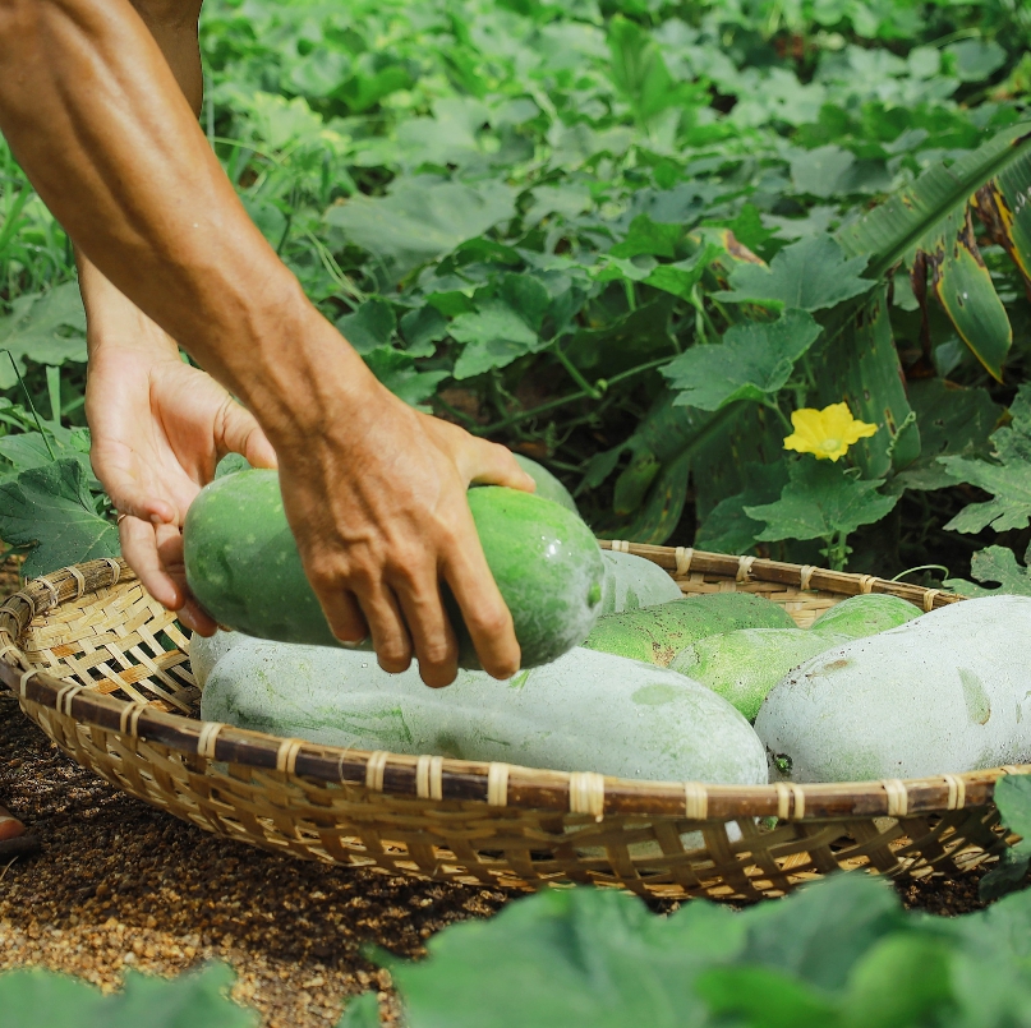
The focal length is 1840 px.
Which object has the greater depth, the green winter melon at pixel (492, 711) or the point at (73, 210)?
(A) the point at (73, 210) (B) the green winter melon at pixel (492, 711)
B
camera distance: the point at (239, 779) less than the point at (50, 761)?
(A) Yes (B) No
A
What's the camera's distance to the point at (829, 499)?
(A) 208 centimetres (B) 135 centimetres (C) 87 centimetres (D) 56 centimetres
B
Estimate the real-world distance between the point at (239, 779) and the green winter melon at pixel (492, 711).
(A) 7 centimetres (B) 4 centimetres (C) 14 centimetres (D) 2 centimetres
C
